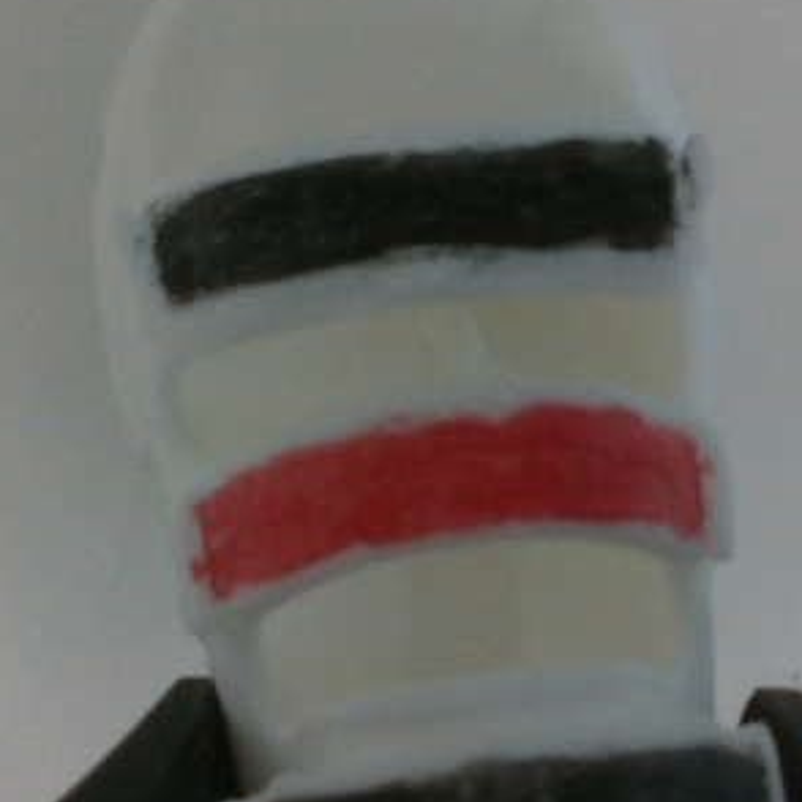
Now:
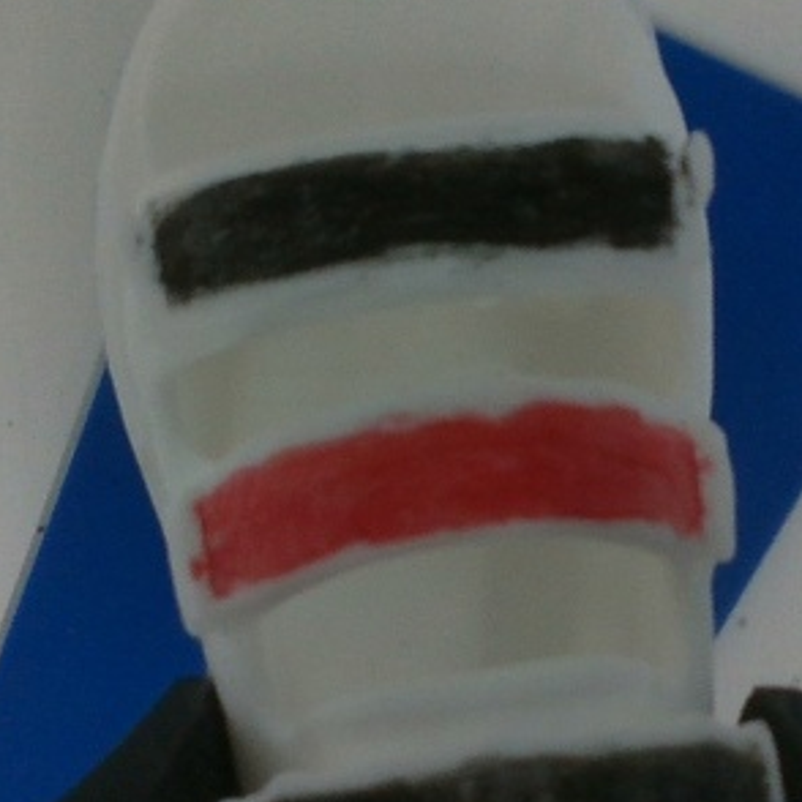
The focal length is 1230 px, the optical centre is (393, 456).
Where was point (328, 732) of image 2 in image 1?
moved
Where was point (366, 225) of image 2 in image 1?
moved
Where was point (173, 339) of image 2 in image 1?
moved
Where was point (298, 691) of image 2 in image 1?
moved
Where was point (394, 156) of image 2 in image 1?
moved
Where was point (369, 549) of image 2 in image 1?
moved
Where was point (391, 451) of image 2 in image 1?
moved
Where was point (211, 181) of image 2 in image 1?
moved
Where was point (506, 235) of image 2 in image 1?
moved
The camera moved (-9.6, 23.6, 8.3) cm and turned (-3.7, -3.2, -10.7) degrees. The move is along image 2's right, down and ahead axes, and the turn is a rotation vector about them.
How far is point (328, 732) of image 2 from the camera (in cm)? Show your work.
In image 1: it moved, so can't triangulate
Depth by eye ≈ 9.0 cm
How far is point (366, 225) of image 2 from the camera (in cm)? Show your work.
In image 1: it moved, so can't triangulate
Depth by eye ≈ 9.2 cm
